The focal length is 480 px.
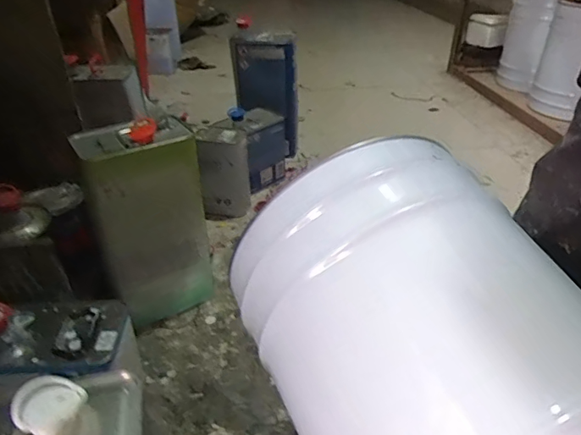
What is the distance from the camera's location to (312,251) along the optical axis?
1.197 ft

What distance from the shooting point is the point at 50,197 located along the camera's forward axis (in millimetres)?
776

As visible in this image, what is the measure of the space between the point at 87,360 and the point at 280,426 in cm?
27.4

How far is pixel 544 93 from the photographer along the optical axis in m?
1.499

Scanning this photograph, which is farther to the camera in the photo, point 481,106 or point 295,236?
point 481,106

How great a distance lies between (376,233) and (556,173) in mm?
198

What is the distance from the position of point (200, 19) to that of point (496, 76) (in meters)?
1.406

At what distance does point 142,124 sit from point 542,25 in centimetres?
130.9

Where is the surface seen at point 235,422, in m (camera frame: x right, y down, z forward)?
(-0.076, 0.287, 0.664)

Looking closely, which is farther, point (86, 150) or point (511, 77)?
point (511, 77)

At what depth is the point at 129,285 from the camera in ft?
2.530

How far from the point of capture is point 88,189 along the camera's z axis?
66.4cm

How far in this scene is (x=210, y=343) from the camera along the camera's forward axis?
2.552 ft

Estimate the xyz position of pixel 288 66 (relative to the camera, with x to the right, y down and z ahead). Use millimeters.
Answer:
(-5, -363, 1144)

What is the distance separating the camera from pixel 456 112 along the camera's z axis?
1.552 meters

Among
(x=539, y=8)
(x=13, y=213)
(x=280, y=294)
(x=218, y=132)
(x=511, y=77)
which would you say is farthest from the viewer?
(x=511, y=77)

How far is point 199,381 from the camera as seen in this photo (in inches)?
28.31

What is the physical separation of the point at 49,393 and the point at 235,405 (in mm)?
395

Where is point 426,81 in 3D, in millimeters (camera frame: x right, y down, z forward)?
(490, -490, 1714)

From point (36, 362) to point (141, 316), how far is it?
24.5 cm

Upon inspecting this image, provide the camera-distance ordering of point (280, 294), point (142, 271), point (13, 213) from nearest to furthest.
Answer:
point (280, 294), point (13, 213), point (142, 271)

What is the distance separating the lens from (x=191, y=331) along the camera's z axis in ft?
2.623

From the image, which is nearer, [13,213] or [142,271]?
[13,213]
